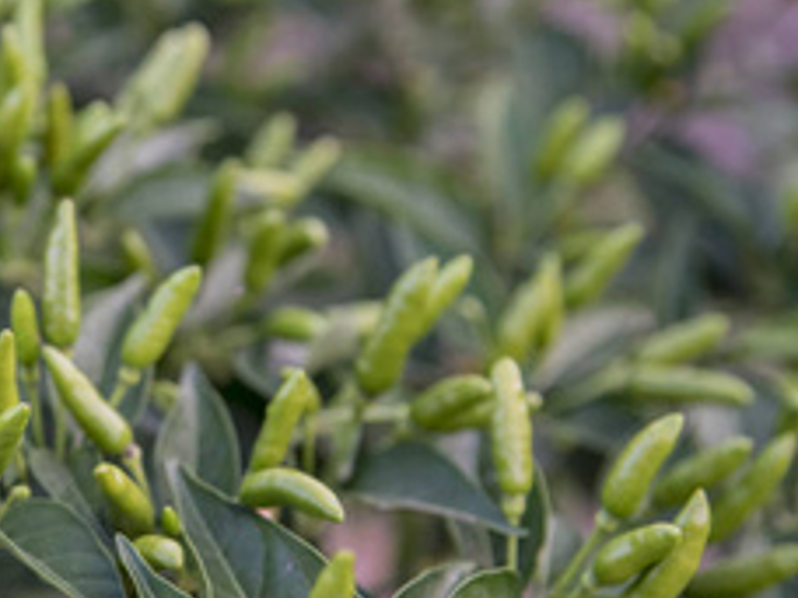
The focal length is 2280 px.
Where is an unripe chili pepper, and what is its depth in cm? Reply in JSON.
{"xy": [512, 438], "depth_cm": 40.0}
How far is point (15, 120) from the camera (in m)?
0.43
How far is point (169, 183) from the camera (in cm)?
48.9
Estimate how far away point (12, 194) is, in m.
0.45
